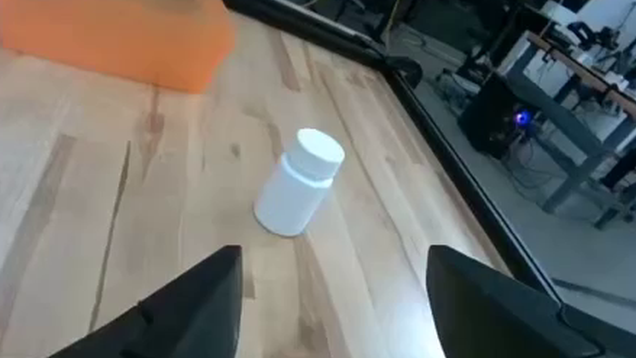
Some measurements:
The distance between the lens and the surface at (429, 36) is 190 in.
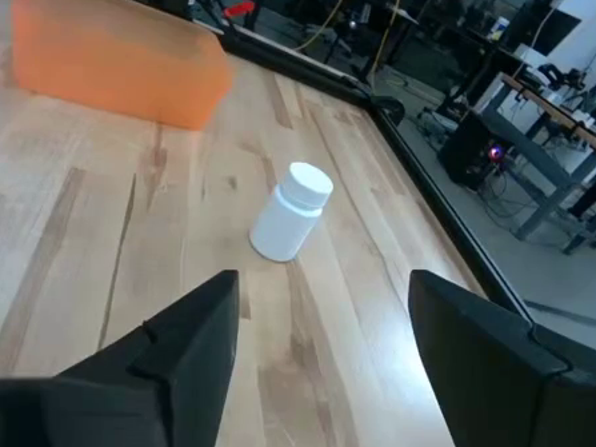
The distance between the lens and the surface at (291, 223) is 12 in.
